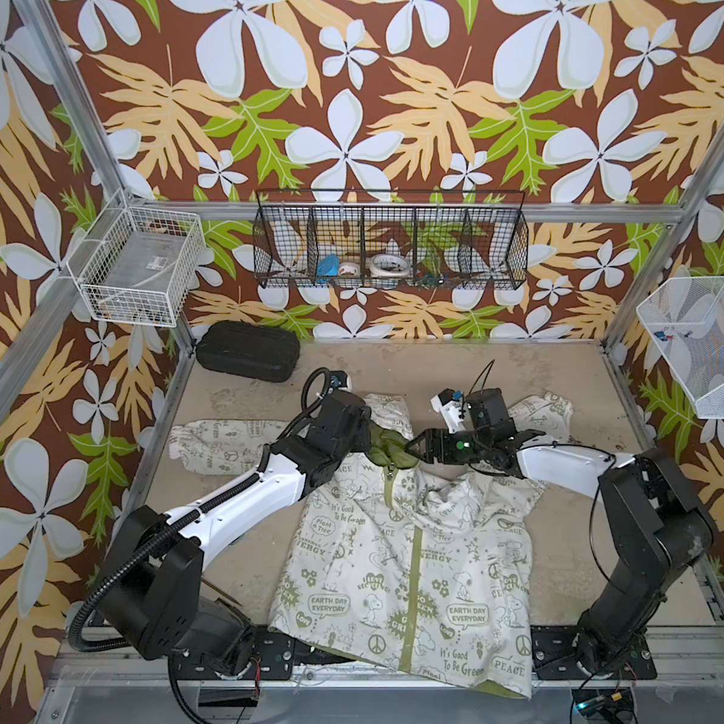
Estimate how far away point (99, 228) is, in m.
0.863
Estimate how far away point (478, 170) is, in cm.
90.1
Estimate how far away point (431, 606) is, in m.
0.804
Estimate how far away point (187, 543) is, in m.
0.440
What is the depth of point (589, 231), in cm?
101.2
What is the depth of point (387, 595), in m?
0.813
